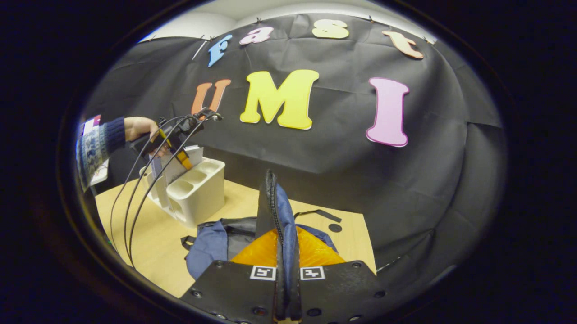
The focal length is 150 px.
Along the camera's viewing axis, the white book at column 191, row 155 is 45.8 centimeters out.
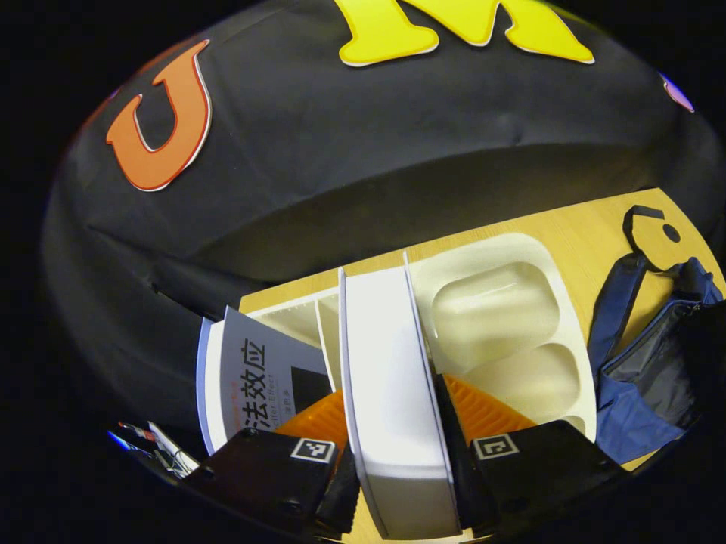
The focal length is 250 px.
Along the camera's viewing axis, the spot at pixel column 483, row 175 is 27.9 centimeters out.
